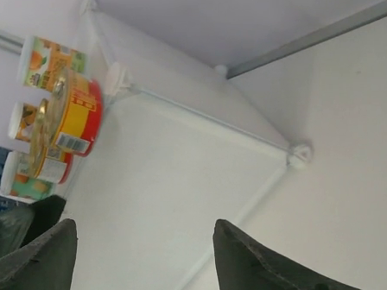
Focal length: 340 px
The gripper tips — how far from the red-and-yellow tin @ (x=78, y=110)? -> 221 mm
